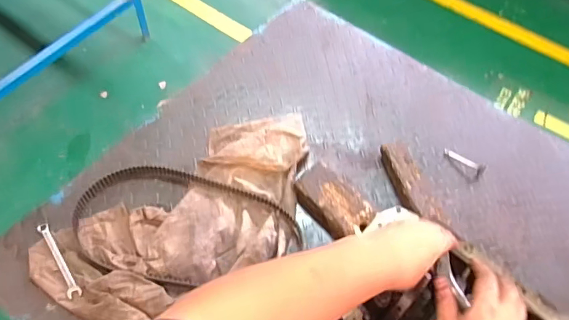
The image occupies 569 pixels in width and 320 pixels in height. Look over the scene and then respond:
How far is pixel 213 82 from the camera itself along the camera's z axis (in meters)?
1.149

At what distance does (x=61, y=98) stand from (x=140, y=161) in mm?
1224

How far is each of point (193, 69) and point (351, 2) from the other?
99.6 cm

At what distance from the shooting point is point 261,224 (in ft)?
3.152

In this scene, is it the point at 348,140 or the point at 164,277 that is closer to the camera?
the point at 164,277

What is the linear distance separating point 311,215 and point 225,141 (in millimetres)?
270

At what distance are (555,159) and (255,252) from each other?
0.737 metres

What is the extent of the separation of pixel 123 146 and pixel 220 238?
0.351 metres

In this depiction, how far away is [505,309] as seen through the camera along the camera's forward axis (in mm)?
487

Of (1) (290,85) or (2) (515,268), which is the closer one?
(2) (515,268)

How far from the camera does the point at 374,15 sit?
7.827 ft

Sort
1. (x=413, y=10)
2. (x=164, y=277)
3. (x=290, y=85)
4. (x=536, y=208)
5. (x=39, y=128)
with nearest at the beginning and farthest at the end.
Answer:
(x=164, y=277) → (x=536, y=208) → (x=290, y=85) → (x=39, y=128) → (x=413, y=10)

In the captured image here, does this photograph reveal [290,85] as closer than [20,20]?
Yes

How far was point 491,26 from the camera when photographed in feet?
7.305

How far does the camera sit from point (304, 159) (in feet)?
3.441

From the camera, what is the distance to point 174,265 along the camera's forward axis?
87.4 cm

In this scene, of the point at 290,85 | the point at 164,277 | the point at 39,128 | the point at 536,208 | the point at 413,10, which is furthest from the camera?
the point at 413,10

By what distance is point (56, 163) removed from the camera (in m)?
1.843

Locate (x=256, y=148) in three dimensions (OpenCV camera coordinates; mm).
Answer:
(-64, -27, 1044)

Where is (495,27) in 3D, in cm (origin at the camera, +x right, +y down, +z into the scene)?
(102.9, -64.7, 222.6)

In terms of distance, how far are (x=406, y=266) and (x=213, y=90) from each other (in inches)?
30.14

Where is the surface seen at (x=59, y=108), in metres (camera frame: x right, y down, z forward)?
(-0.989, -0.229, 2.005)

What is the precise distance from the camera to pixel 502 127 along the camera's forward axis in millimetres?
1110
